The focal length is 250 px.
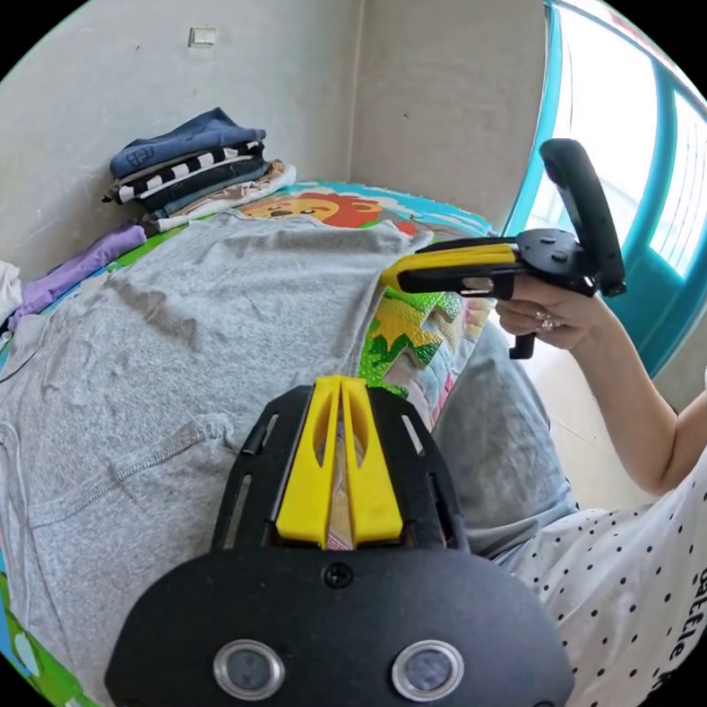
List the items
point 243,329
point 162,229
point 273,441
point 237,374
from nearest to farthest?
point 273,441, point 237,374, point 243,329, point 162,229

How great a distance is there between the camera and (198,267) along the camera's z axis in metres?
0.390

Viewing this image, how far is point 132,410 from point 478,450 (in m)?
0.541

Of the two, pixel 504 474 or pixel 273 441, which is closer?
pixel 273 441

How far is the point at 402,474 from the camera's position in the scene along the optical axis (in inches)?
2.84

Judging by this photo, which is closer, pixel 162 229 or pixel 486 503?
pixel 486 503

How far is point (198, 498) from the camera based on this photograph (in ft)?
0.477

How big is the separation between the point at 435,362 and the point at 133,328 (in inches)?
16.56

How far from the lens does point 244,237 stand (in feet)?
1.470

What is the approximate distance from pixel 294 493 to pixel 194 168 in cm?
94.0

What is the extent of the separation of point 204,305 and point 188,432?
0.189 m

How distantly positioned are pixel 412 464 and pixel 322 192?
38.78 inches

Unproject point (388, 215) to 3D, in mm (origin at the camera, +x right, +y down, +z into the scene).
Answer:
(93, -364, 614)

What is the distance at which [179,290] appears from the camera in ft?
1.110

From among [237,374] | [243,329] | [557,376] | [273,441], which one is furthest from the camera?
[557,376]

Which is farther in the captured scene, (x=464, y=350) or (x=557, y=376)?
(x=557, y=376)

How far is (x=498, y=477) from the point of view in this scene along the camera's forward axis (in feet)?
1.281

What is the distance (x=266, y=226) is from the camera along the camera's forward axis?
19.65 inches

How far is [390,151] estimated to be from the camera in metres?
1.619

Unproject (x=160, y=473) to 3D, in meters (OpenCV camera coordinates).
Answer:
(-0.153, 0.092, 0.150)

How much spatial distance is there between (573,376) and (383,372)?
81.50 inches

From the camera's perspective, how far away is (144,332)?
27.1 cm

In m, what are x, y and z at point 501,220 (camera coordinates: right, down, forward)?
(1.070, -0.979, 1.534)
